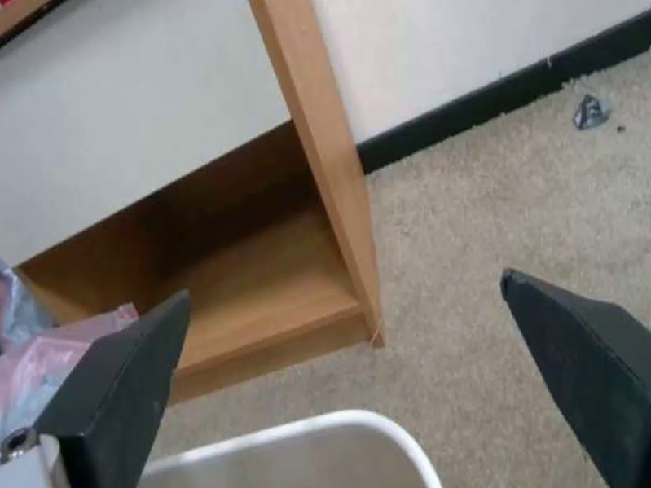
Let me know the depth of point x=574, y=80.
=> About 76.4 cm from the camera.
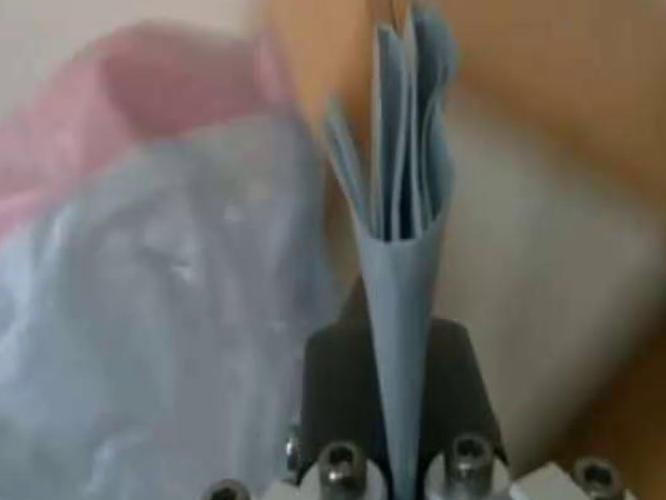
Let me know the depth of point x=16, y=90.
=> About 58.7 cm from the camera.
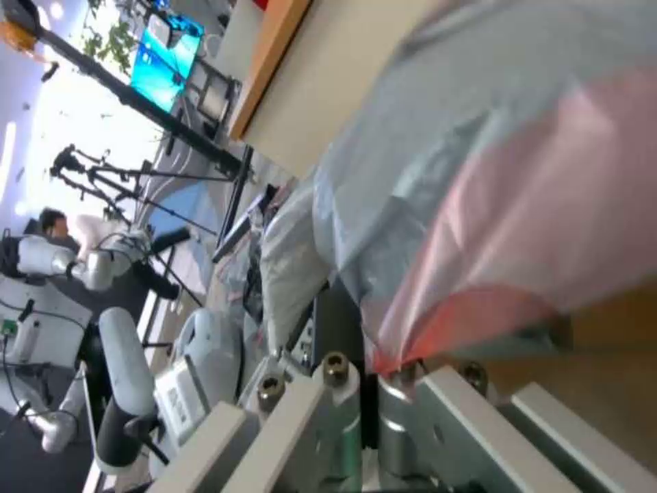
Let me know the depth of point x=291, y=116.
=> About 44.1 cm from the camera.
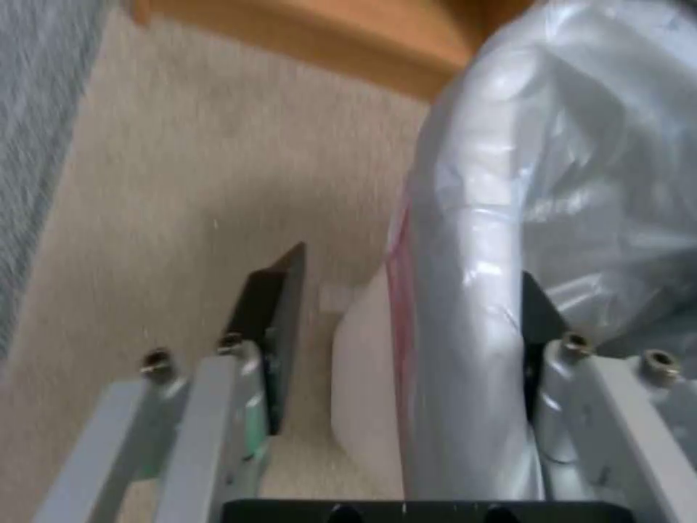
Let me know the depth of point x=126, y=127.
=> About 35.1 cm from the camera.
